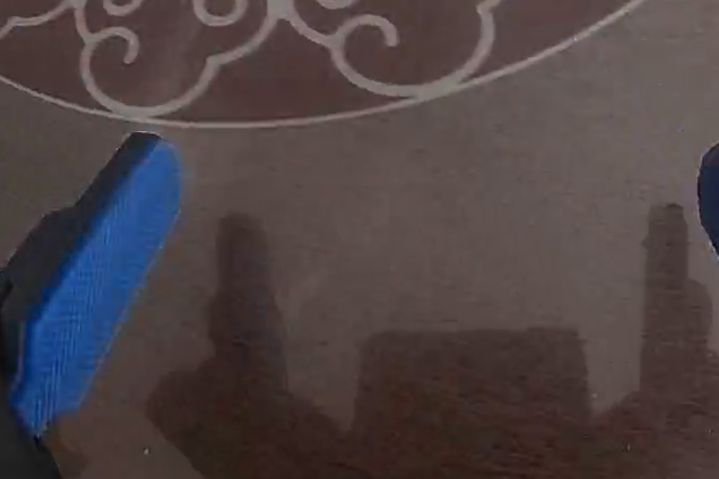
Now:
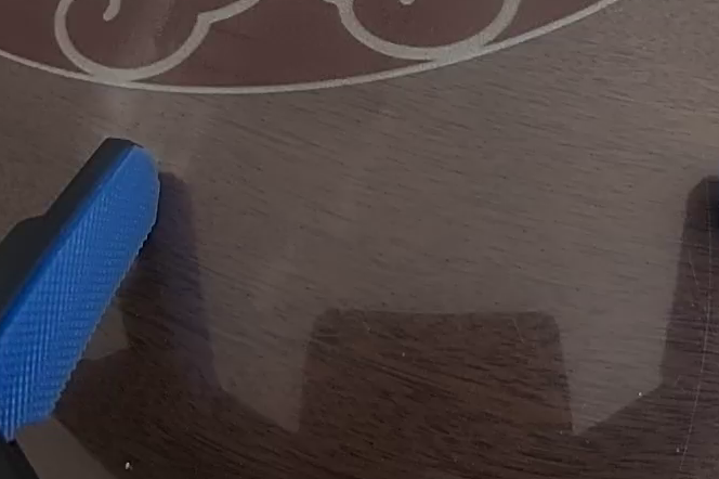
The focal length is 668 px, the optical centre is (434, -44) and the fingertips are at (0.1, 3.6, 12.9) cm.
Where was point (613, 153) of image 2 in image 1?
[587, 176]
